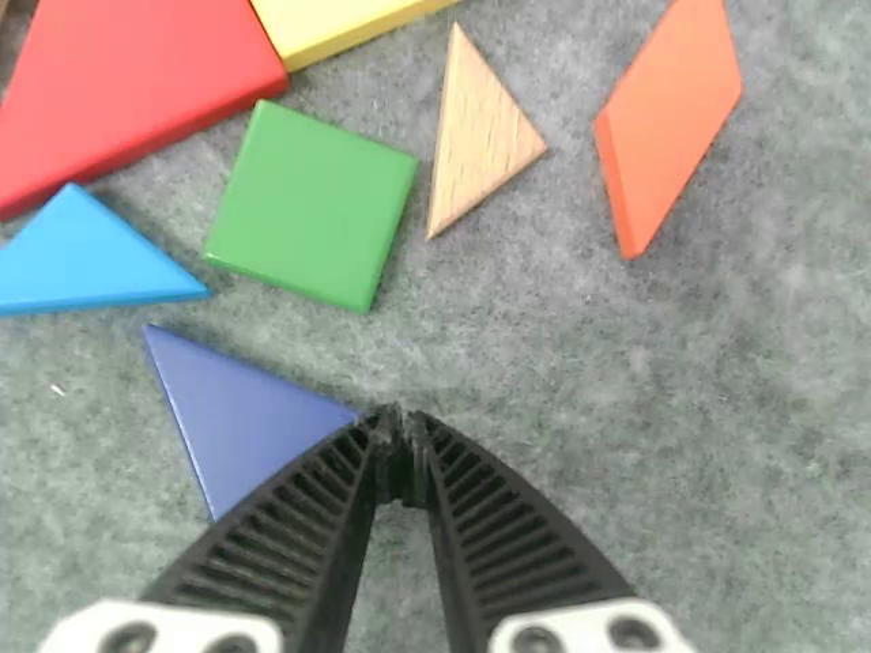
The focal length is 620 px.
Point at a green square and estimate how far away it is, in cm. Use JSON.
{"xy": [310, 204], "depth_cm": 12.7}
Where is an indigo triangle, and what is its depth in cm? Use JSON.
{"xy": [238, 415], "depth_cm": 12.2}
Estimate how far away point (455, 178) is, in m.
0.134
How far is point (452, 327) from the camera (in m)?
0.141
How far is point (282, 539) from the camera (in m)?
0.092
